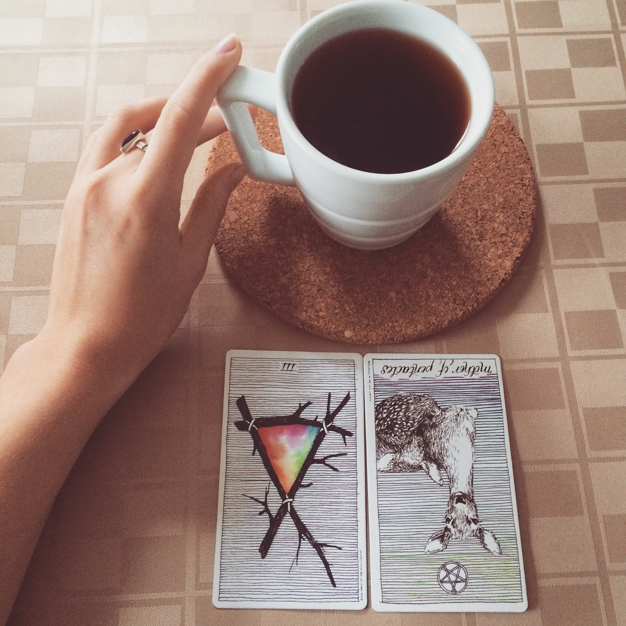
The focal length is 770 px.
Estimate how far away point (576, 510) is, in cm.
38.0
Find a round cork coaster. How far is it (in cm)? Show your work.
Location: (392, 273)
Endpoints: (225, 263), (530, 233)
Apparent size = √((530 − 225)² + (263 − 233)²) = 306 px
Real size ≈ 16.0 cm
Distance from the camera = focal length × real size / apparent size = 770 × 16.0 / 306 = 40.3 cm
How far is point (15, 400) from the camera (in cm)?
35.6
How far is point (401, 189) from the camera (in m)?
0.32
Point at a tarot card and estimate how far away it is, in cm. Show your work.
Location: (291, 483)
Endpoints: (290, 607), (293, 354)
Apparent size = √((293 − 290)² + (607 − 354)²) = 253 px
Real size ≈ 12.5 cm
Distance from the camera = focal length × real size / apparent size = 770 × 12.5 / 253 = 38.0 cm
